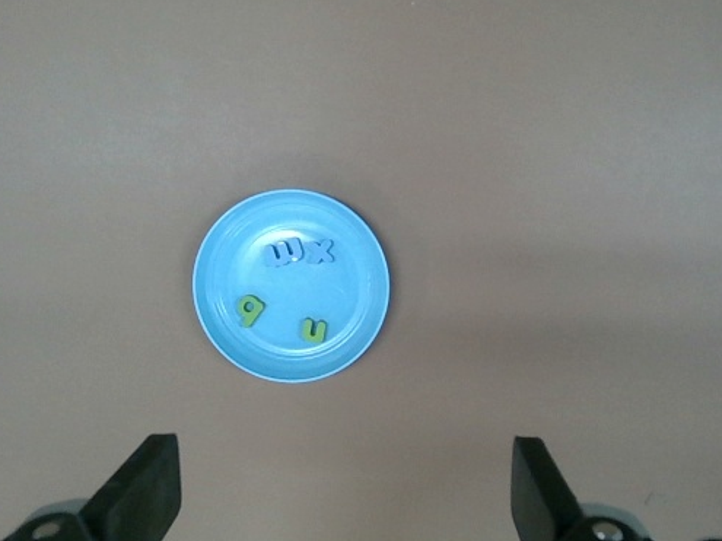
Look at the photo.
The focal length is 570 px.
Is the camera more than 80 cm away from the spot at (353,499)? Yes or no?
no

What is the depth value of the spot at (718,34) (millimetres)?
approximately 562 mm

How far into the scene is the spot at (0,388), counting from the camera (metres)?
approximately 0.621 m

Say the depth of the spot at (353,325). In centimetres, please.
approximately 60.0 cm

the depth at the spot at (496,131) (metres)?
approximately 0.578 m

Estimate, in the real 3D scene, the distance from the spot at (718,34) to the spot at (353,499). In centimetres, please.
approximately 63.2 cm

